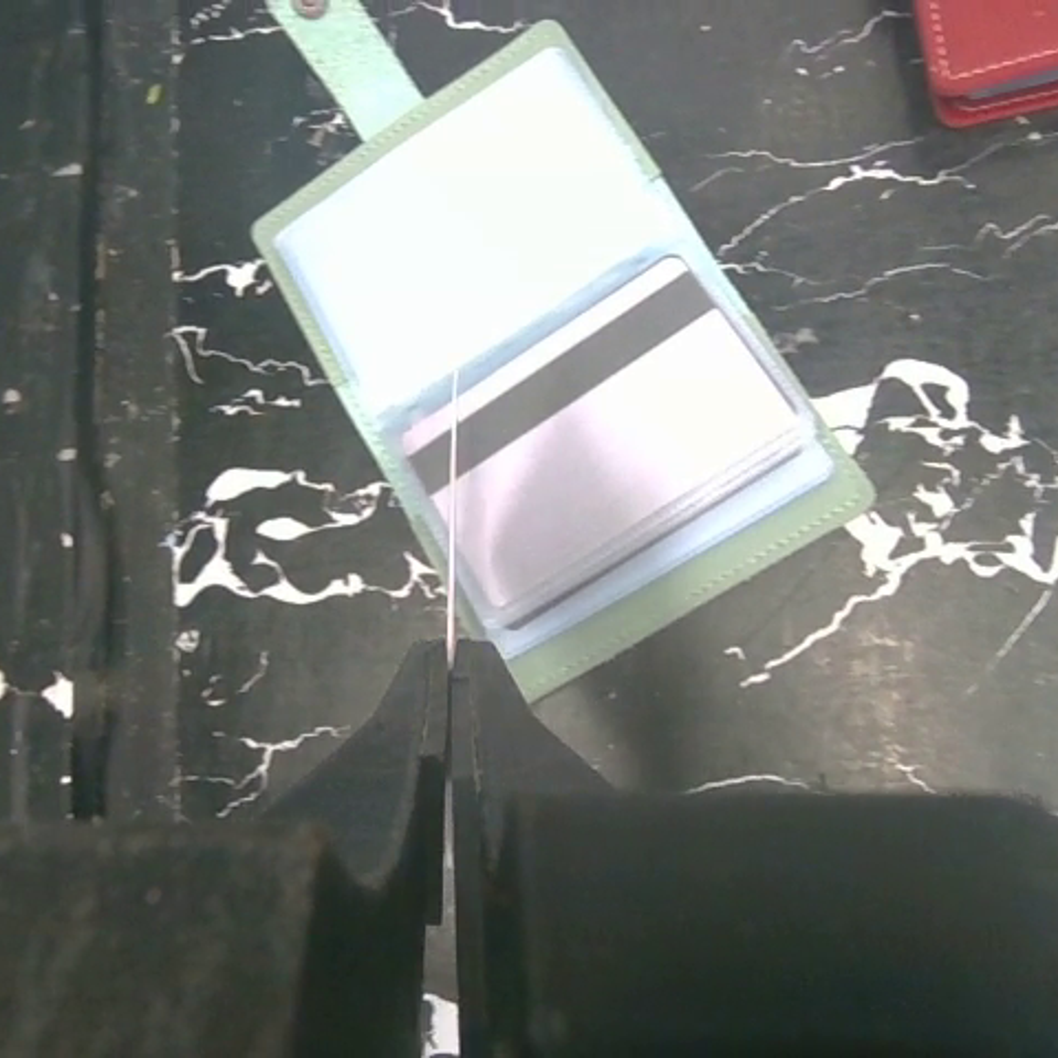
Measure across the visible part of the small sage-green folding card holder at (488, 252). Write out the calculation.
Physical size ≈ 10.3 cm
Opposite edges: (342, 400), (669, 191)
Size in the image = √((669 − 342)² + (400 − 191)²) = 388 px
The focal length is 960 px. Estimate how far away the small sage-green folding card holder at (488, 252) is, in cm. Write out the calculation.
Distance from the camera = focal length × physical size / size in the image = 960 × 10.3 / 388 = 25.5 cm
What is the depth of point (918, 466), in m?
0.23
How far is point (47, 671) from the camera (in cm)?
29.0
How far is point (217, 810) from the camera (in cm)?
26.6
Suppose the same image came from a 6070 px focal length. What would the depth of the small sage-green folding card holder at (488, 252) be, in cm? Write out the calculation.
Distance from the camera = focal length × physical size / size in the image = 6070 × 10.3 / 388 = 161.1 cm
